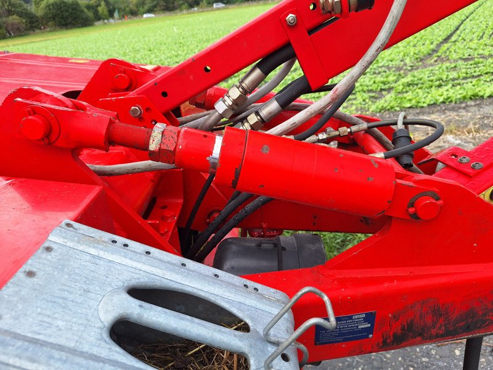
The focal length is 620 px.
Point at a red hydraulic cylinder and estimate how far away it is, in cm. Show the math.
Location: (291, 171)
Edge pixels: (177, 147), (393, 191)
Apparent size = sqrt((393 - 177)^2 + (191 - 147)^2) = 220 px
Real size ≈ 33.4 cm
Distance from the camera = focal length * real size / apparent size = 620 * 33.4 / 220 = 94.1 cm
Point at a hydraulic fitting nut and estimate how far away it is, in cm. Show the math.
Location: (163, 143)
Edge pixels: (161, 161), (165, 124)
Apparent size = sqrt((165 - 161)^2 + (161 - 124)^2) = 37 px
Real size ≈ 5.7 cm
Distance from the camera = focal length * real size / apparent size = 620 * 5.7 / 37 = 95.5 cm
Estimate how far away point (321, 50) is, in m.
1.06
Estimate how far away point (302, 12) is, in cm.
102.9
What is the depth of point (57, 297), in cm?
77.8
